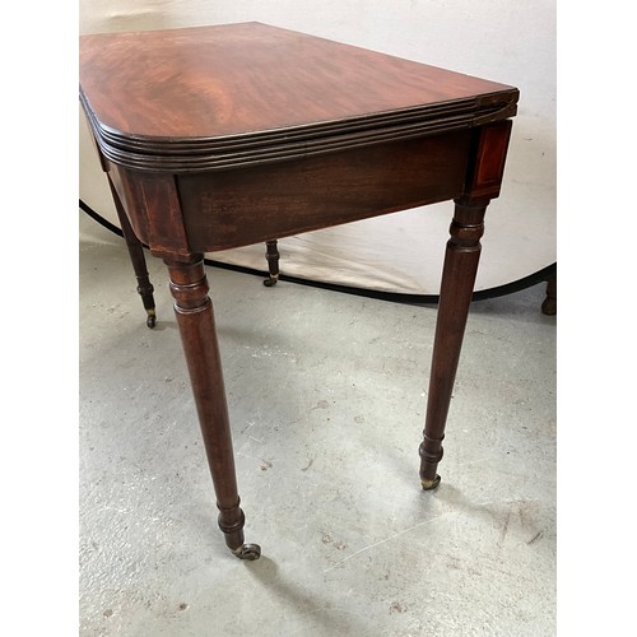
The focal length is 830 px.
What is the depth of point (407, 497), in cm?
151.0
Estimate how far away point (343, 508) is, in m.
1.489
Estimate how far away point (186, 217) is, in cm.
100.6
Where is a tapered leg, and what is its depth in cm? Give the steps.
Position in the image: (209, 395)
Edge pixels: (184, 263), (242, 558)
Apparent span = sqrt((242 - 184)**2 + (558 - 263)**2) = 301 px
Physical span ~ 42.4 cm
Depth = focal length * physical span / apparent span = 830 * 42.4 / 301 = 116.9 cm
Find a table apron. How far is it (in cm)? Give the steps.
Position in the image: (319, 191)
Edge pixels: (184, 217), (466, 161)
Apparent span = sqrt((466 - 184)**2 + (217 - 161)**2) = 288 px
Physical span ~ 36.7 cm
Depth = focal length * physical span / apparent span = 830 * 36.7 / 288 = 105.8 cm
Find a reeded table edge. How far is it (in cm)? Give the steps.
Position in the image: (294, 136)
Edge pixels: (107, 156), (516, 110)
Apparent span = sqrt((516 - 107)**2 + (156 - 110)**2) = 412 px
Physical span ~ 49.1 cm
Depth = focal length * physical span / apparent span = 830 * 49.1 / 412 = 98.9 cm
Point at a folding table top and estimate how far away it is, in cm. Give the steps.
Position in the image: (263, 96)
Edge pixels: (83, 96), (515, 100)
Apparent span = sqrt((515 - 83)**2 + (100 - 96)**2) = 432 px
Physical span ~ 56.6 cm
Depth = focal length * physical span / apparent span = 830 * 56.6 / 432 = 108.7 cm
